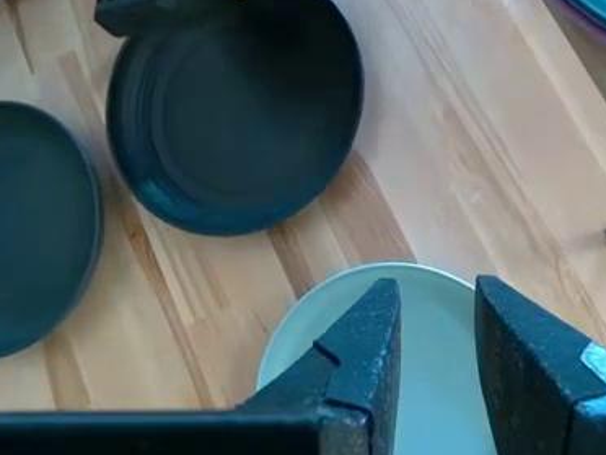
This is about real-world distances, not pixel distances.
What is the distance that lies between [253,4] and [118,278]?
23.2 cm

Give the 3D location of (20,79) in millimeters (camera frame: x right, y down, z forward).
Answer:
(-236, -126, 483)

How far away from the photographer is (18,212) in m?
0.46

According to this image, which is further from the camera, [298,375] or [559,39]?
[559,39]

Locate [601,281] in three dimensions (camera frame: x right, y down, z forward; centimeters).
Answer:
(18.8, 3.4, 30.8)

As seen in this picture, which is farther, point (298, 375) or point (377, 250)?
point (377, 250)

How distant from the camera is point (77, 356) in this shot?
1.442 feet

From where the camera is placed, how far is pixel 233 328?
395mm

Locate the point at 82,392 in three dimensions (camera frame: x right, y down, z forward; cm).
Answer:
(-16.5, 12.5, 43.5)

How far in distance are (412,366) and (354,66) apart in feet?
0.68

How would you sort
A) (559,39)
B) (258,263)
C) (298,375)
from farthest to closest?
1. (258,263)
2. (559,39)
3. (298,375)

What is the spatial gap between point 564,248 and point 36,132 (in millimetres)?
412

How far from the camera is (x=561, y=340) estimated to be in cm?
7.2

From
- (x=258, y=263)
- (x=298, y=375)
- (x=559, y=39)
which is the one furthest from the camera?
(x=258, y=263)

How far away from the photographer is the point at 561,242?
0.32 meters

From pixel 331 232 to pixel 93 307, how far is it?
0.653 ft

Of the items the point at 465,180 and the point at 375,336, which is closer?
the point at 375,336

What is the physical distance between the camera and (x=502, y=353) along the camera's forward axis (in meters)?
0.08

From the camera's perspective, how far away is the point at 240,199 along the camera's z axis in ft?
1.30

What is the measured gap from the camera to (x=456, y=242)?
343 millimetres

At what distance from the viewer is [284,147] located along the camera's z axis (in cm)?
39.0

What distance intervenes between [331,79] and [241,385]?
0.23 m

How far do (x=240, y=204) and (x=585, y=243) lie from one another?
23.9cm
